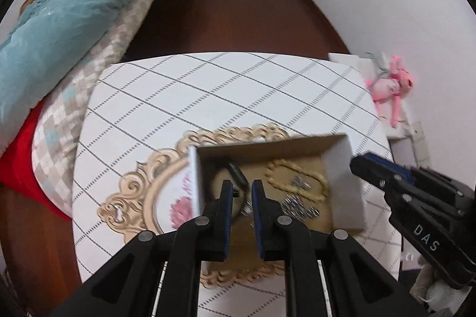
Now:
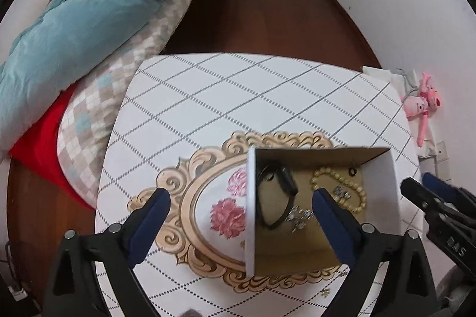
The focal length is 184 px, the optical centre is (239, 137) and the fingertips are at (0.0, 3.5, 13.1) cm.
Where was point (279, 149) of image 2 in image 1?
[225, 146]
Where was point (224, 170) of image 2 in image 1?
[179, 169]
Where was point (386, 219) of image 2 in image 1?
[350, 206]
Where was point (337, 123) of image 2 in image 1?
[294, 113]
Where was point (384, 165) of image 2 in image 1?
[342, 152]
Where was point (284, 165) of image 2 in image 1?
[234, 161]
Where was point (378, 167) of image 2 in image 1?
[337, 154]
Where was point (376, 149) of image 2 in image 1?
[331, 137]
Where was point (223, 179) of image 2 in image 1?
[178, 178]
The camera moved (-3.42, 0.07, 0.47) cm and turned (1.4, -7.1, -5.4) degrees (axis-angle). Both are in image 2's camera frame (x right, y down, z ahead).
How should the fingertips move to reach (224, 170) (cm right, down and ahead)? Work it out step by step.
Match in image 1: (179, 169)
Lens distortion: too large to triangulate
Estimated depth ~ 22.8 cm
Right of the camera = (x - centre x) * depth / focal length = (224 - 239) * 22.8 / 184 = -1.9 cm
Down from the camera = (y - centre y) * depth / focal length = (170 - 137) * 22.8 / 184 = 4.1 cm
Offset = (right, down, depth) - fingertips = (-1.9, 4.1, 22.8) - (0.0, 3.5, 13.1) = (-1.9, 0.6, 9.7) cm
Is that point where the fingertips would close? no
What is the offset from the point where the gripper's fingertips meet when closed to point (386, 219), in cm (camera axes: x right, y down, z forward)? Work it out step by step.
Match in image 1: (350, 206)
Lens distortion: too large to triangulate
Estimated depth ~ 15.6 cm
Right of the camera ~ 18.1 cm
Down from the camera ~ 10.1 cm
Offset = (right, down, depth) - fingertips = (18.1, 10.1, 15.6) - (0.0, 3.5, 13.1) = (18.1, 6.6, 2.5) cm
Is that point where the fingertips would close? no
